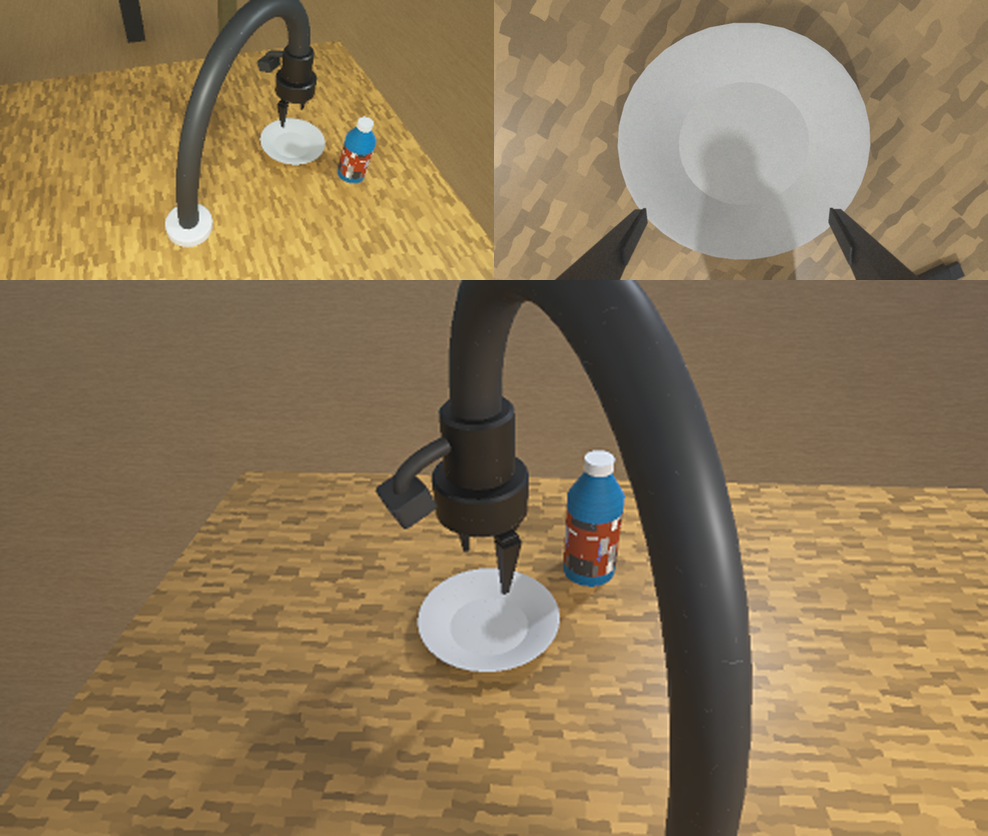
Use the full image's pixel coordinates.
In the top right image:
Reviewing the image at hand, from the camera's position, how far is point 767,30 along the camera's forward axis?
0.531 feet

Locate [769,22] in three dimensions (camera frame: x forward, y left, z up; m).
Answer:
(0.179, -0.016, 0.067)

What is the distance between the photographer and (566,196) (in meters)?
0.211

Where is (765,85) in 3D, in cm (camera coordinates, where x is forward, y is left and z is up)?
(18.6, -1.5, 3.3)

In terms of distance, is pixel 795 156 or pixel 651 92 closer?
pixel 651 92

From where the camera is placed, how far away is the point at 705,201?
209 mm

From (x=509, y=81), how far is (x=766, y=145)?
16.0 centimetres

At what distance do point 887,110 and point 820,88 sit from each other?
0.052m

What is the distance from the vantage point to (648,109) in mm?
178

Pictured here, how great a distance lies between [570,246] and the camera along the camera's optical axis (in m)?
0.224

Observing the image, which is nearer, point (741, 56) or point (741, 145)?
point (741, 56)

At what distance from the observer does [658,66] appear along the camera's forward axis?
0.547 ft

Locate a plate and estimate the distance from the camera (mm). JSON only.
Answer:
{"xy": [743, 141], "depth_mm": 198}

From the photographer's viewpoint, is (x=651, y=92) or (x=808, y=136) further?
(x=808, y=136)

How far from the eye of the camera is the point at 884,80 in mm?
192

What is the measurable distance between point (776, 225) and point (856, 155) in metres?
0.070

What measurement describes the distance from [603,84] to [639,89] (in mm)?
33

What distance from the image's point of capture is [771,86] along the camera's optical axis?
0.187 meters
